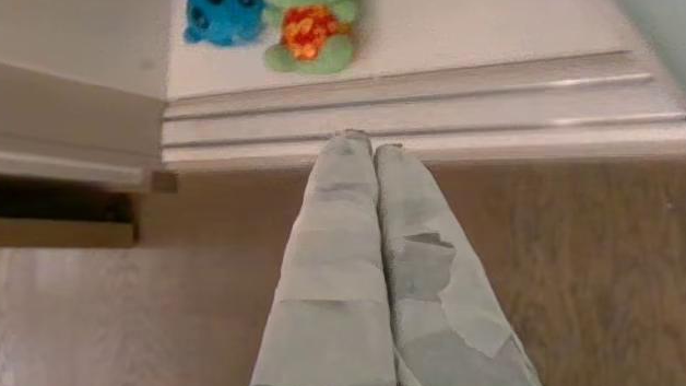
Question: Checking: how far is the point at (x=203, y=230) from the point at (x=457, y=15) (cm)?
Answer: 53.2 cm

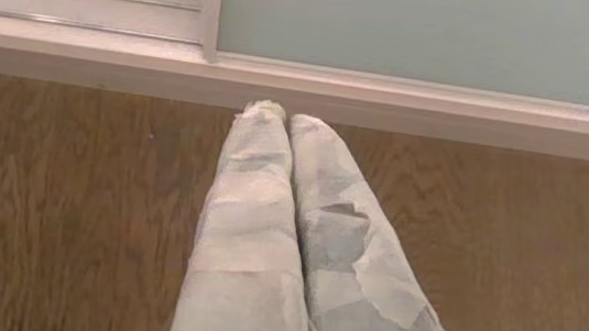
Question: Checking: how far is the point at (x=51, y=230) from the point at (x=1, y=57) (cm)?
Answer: 20.0 cm

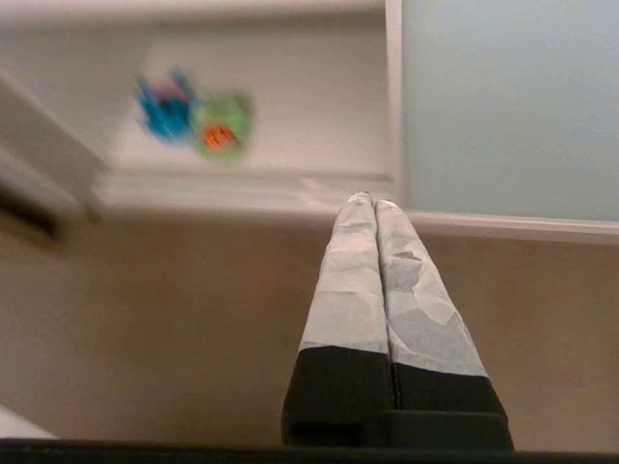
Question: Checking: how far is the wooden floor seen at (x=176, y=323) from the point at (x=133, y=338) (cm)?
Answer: 10.9 cm

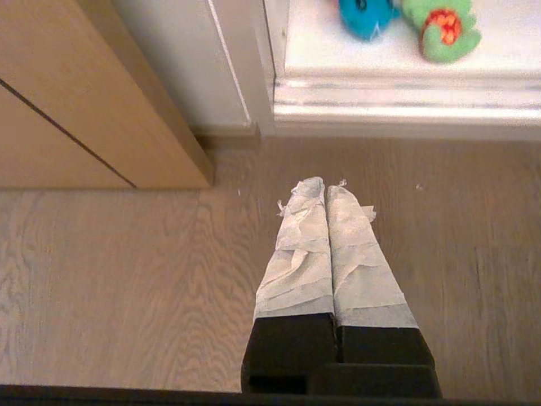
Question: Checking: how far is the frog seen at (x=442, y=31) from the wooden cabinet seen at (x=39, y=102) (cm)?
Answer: 66.1 cm

